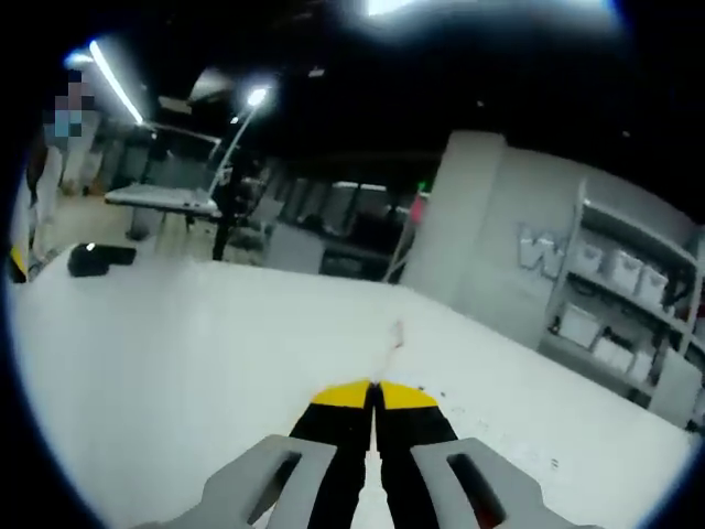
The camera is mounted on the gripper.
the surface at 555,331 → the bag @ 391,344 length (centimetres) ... 204
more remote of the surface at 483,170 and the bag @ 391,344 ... surface at 483,170
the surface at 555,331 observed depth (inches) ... 61
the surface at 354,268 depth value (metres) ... 2.38
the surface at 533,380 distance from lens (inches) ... 16
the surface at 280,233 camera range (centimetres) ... 253
